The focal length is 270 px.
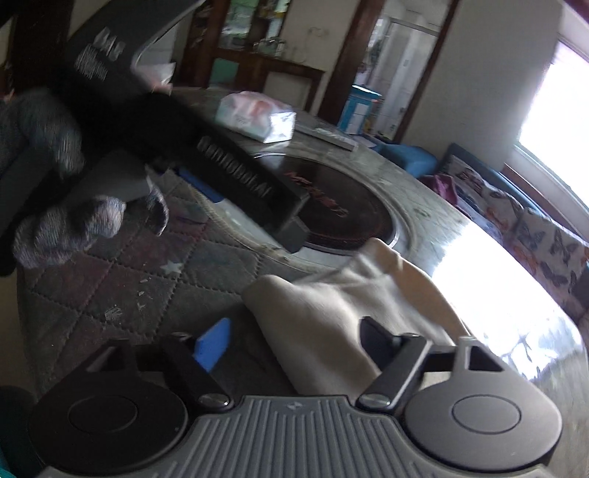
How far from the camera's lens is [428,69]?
1.473 m

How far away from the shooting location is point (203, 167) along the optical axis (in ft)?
0.323

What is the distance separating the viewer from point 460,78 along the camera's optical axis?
1359mm

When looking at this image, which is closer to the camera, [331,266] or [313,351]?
[313,351]

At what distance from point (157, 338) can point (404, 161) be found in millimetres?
1313

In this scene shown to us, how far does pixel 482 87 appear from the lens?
50.51 inches

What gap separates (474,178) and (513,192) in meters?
0.310

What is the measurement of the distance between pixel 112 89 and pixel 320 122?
0.695 meters

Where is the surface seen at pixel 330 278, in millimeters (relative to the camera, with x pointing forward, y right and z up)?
(206, 27, -17)

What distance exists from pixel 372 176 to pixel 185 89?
22.80 inches

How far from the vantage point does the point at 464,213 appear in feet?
4.031

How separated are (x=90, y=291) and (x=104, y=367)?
0.127m

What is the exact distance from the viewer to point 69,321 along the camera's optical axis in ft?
0.432

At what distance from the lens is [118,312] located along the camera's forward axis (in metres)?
0.152

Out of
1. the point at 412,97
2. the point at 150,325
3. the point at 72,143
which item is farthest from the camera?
the point at 412,97

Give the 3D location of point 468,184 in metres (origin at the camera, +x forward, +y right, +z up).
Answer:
(1.426, 1.083, 0.447)

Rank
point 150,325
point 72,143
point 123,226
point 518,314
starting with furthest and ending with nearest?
point 518,314, point 123,226, point 150,325, point 72,143

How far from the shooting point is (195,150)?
0.313 ft

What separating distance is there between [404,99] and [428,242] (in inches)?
163.61

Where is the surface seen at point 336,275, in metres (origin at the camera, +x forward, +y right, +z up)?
(0.209, 0.032, -0.015)

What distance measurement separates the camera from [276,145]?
0.444 meters

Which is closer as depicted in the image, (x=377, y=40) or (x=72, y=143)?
(x=72, y=143)

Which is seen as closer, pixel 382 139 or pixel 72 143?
pixel 72 143
